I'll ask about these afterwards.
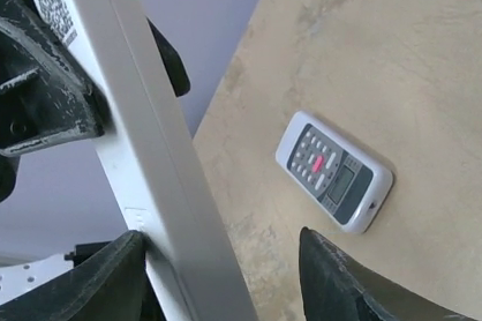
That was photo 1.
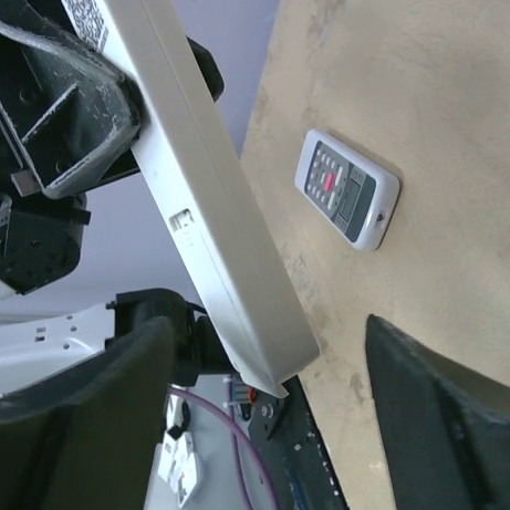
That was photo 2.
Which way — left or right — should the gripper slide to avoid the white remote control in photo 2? left
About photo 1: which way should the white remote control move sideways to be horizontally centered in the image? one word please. left
